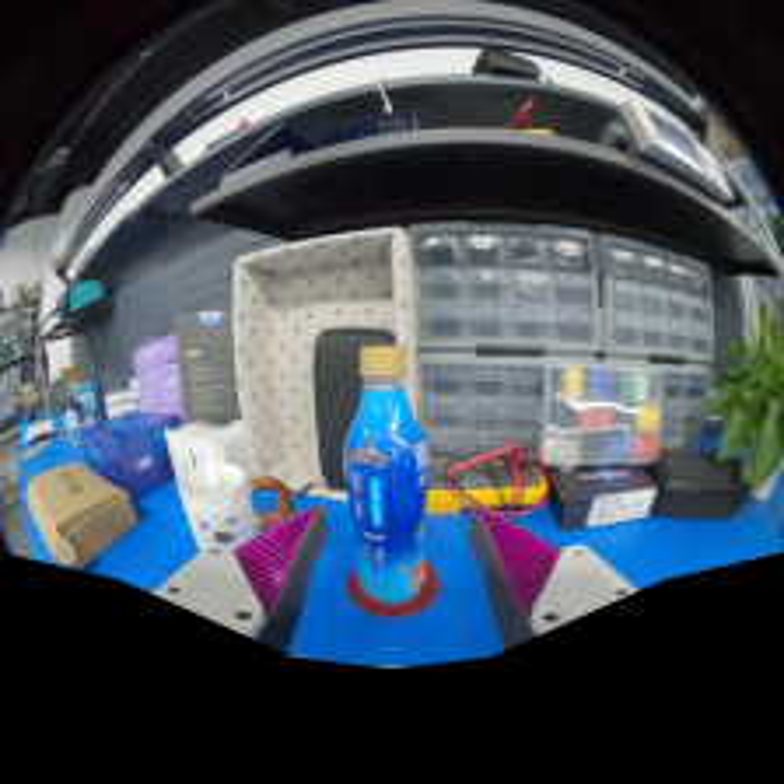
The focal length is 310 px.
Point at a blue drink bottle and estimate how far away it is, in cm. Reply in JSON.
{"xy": [386, 470], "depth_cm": 19.0}
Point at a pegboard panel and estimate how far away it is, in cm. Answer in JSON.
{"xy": [201, 285], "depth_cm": 73.4}
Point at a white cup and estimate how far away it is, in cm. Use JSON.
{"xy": [218, 502], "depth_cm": 23.8}
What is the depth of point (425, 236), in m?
0.39
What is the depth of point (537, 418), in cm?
41.0
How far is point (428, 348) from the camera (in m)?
0.43
